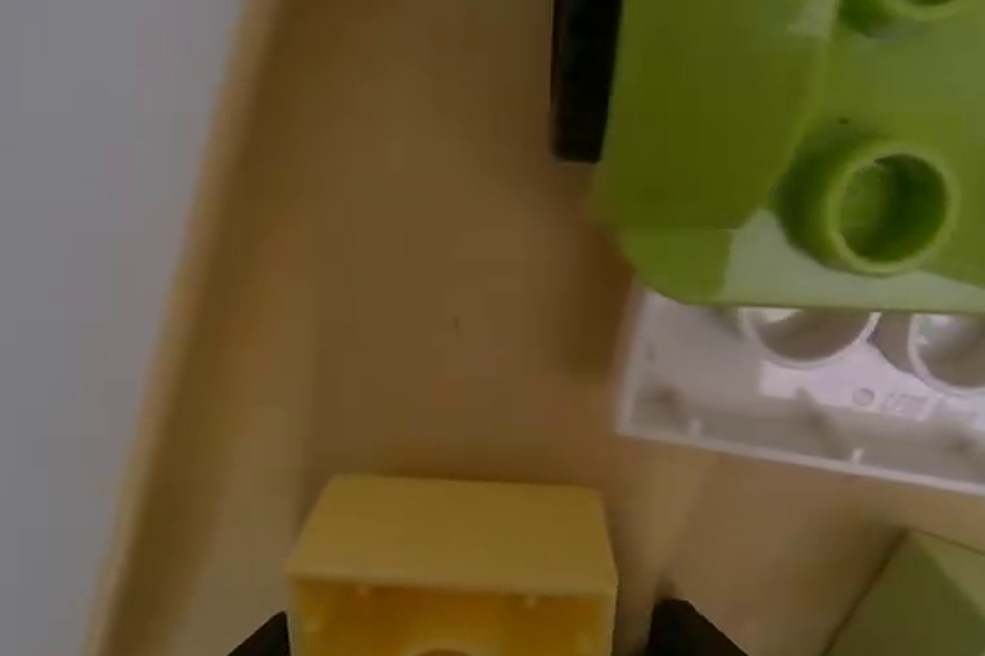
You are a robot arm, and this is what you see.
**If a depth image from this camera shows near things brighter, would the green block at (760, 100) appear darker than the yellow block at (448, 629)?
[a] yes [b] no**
b

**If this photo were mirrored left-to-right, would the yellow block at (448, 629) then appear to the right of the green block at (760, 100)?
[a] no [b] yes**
b

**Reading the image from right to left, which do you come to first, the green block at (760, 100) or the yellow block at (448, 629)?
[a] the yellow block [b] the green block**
b

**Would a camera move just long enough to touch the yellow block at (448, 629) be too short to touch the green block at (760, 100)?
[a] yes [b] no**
b

